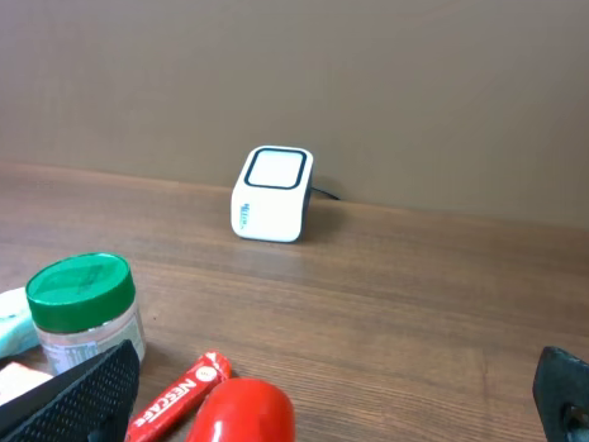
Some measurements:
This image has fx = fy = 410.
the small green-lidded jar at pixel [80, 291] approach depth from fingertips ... 6.2 in
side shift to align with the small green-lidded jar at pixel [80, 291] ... Left: 6.9 in
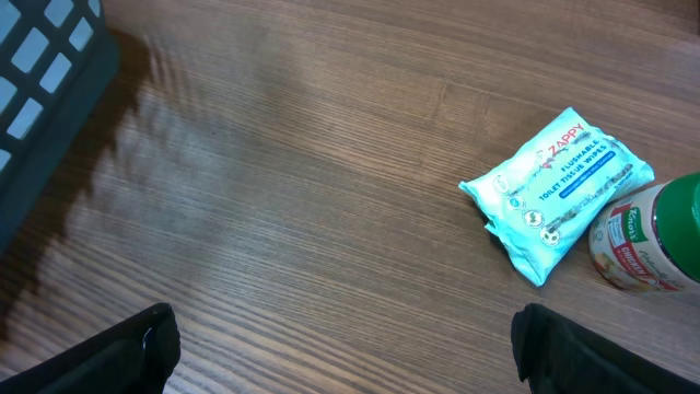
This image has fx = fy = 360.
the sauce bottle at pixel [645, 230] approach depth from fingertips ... 4.2 in
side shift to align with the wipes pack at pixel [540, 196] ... Right: 5.2 in
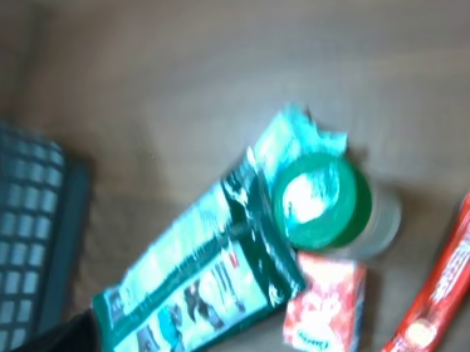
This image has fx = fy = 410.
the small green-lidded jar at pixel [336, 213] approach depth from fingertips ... 5.9 in
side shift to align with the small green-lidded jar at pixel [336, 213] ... Right: 1.2 in
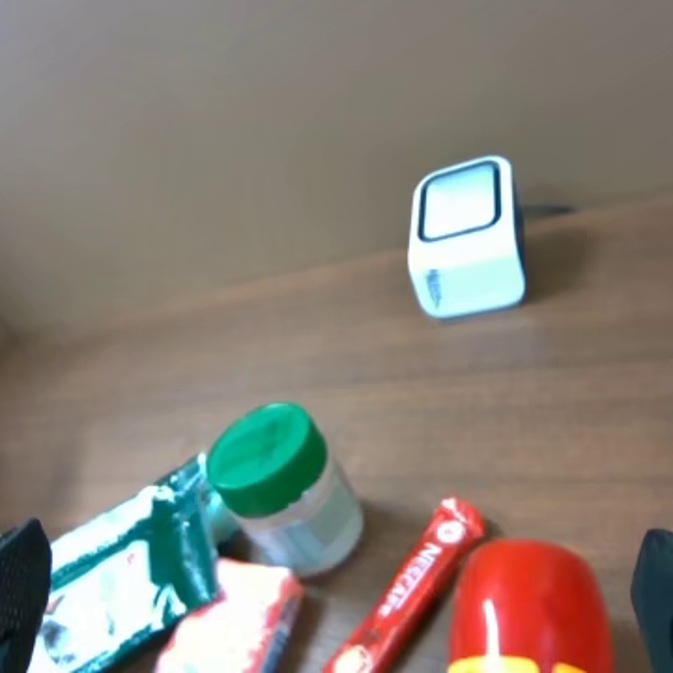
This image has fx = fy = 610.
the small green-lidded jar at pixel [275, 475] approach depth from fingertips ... 7.1 in
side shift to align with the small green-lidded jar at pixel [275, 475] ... Left: 1.4 in
